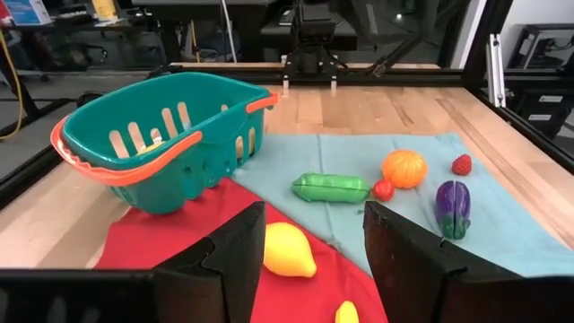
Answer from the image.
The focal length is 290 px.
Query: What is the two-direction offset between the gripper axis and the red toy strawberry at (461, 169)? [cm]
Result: Right 21.1 cm; down 7.7 cm
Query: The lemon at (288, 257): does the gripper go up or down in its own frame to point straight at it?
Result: Down
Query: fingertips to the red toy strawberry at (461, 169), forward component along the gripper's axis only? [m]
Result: 0.252 m
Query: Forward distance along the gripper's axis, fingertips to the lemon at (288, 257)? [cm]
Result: 10.4 cm
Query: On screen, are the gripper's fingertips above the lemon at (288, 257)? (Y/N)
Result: Y
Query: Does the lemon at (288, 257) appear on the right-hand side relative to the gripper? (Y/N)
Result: N
